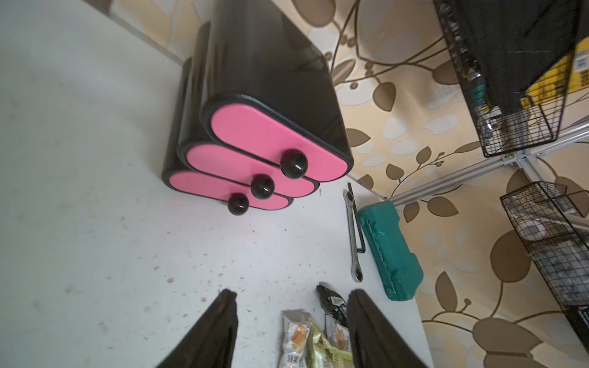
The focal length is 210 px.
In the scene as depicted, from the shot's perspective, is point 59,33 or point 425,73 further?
point 425,73

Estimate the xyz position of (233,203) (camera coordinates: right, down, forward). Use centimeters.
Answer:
(-8.3, 2.7, 28.6)

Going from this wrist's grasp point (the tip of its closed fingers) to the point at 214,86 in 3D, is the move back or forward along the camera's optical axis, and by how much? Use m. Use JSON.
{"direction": "forward", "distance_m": 0.075}

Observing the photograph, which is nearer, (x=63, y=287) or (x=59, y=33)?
(x=63, y=287)

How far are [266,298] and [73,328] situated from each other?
203mm

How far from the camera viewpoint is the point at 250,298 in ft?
0.954

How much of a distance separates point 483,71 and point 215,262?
0.423 metres

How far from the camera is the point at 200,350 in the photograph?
0.062m

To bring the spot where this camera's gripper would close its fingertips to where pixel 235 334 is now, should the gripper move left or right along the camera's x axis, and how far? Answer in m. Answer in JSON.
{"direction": "left", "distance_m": 0.028}

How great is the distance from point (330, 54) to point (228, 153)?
0.306 m

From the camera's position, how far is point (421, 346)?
0.566m

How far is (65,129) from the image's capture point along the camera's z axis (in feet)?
0.723

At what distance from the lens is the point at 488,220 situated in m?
0.647

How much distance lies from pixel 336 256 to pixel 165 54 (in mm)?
490

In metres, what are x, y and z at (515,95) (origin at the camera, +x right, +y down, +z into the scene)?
(0.316, -0.116, 0.292)

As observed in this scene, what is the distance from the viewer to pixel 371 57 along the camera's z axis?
0.402 m

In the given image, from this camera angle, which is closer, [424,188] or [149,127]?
[149,127]

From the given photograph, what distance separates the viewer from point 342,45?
15.08 inches

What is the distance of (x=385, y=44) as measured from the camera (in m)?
0.383

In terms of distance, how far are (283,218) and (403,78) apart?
37.5 cm

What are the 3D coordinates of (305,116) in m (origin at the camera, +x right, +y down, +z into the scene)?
(0.012, -0.067, 0.221)

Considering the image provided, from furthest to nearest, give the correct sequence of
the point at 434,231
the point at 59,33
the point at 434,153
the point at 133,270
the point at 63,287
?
the point at 434,231, the point at 434,153, the point at 59,33, the point at 133,270, the point at 63,287

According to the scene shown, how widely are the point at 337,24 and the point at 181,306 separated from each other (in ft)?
1.497

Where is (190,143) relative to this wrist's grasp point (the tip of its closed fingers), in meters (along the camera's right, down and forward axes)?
(-0.101, -0.086, 0.106)

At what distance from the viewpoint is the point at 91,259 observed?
0.197 m

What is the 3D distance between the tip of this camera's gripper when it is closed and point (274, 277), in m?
0.254

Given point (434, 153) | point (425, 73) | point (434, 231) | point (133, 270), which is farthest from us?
point (434, 231)
